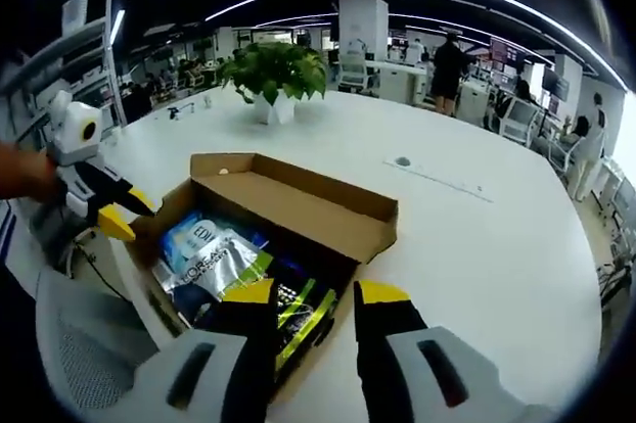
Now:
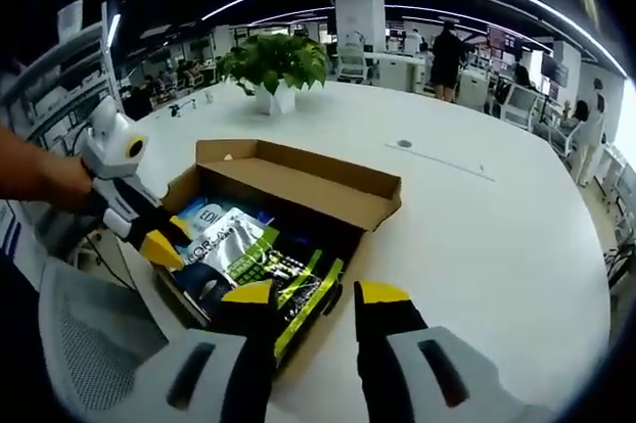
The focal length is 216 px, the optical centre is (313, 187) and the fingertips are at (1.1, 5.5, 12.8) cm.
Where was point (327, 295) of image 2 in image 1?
[319, 326]
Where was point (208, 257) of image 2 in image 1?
[201, 279]
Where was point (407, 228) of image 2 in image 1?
[402, 252]
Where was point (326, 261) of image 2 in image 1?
[319, 290]
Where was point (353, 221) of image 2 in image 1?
[347, 252]
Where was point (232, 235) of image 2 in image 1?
[226, 257]
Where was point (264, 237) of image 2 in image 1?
[257, 262]
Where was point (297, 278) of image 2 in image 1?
[289, 306]
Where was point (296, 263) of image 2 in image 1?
[289, 291]
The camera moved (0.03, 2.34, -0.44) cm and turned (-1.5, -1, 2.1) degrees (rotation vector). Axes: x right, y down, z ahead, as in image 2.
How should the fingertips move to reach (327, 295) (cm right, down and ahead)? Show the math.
Match in image 1: (319, 326)
Lens distortion: too large to triangulate
Estimated depth ≈ 17.1 cm
Right of the camera ≈ 1.2 cm
Down from the camera ≈ 9.5 cm
Offset = (right, down, depth) − fingertips = (1.2, 9.5, 17.1) − (1.1, 5.5, 12.8) = (0.1, 4.0, 4.3) cm
Between the fingers? no
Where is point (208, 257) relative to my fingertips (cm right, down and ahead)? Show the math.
Match in image 1: (201, 279)
Lens distortion: too large to triangulate
Estimated depth ≈ 20.6 cm
Right of the camera ≈ -11.5 cm
Down from the camera ≈ 7.7 cm
Offset = (right, down, depth) − fingertips = (-11.5, 7.7, 20.6) − (1.1, 5.5, 12.8) = (-12.6, 2.2, 7.8) cm
Between the fingers? no
